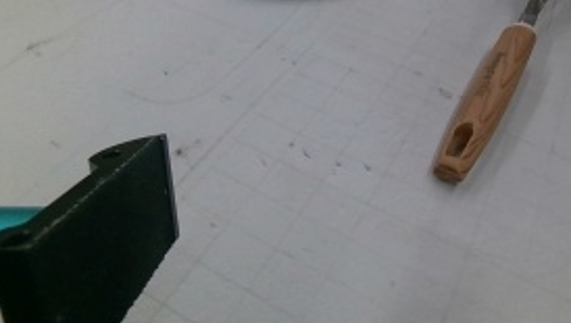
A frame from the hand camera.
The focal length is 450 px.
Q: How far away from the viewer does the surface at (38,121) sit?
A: Approximately 0.235 meters
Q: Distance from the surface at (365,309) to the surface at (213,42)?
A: Approximately 0.179 meters
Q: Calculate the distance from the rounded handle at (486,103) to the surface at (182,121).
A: Approximately 0.155 meters
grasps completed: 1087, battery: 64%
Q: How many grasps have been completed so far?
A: 1087 grasps
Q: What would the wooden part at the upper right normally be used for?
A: It is a handle for holding the tool it is attached to.
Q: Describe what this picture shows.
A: A black gripper part is in the lower left of the view, and a tool with a wooden handle lies at the upper right on a marked white surface.
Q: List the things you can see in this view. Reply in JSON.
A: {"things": ["wooden handle of a tool", "black gripper part", "teal piece at the left edge", "white surface with faint lines and marks"]}
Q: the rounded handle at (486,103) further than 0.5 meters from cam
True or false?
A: False
